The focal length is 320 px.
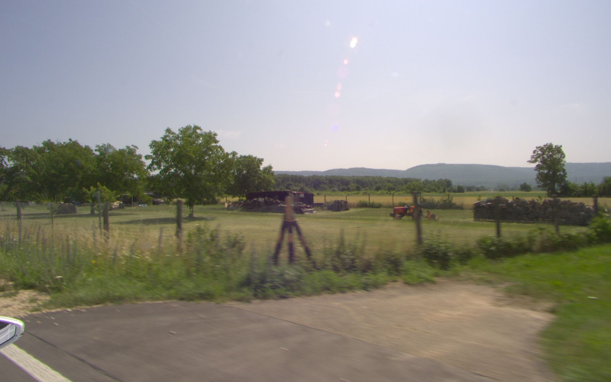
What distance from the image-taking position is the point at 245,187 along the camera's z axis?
48579mm

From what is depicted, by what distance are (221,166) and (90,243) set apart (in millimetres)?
23875

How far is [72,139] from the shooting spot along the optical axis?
1920 inches

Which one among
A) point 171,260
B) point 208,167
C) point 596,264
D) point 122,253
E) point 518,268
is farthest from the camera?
point 208,167

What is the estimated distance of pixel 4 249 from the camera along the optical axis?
8.66 metres

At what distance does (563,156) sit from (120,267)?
93.0 m

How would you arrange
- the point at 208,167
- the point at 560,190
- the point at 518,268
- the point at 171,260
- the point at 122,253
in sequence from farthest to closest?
the point at 560,190 > the point at 208,167 > the point at 518,268 > the point at 122,253 > the point at 171,260

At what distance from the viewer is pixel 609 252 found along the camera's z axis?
36.7 ft

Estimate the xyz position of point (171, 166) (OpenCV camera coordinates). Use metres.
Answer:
(-11.98, -2.10, 29.06)

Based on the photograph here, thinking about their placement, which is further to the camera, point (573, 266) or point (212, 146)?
point (212, 146)

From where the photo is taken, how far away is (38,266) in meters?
6.29

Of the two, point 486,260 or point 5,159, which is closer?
point 486,260

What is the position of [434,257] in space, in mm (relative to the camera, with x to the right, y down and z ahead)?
(3365, 1663, 8323)

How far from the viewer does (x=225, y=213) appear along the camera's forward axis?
37073mm

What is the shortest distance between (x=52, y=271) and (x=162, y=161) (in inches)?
1002

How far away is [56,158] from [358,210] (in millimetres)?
36467

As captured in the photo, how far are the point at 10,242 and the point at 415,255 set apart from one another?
1149 cm

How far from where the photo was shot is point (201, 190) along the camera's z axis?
30103 mm

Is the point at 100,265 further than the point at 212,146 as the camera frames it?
No

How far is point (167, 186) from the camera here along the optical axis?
2915 cm

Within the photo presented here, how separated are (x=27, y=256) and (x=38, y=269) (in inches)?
38.7

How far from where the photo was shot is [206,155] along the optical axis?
2900cm

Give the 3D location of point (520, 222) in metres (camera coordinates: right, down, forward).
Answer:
(15.59, 2.20, 23.12)
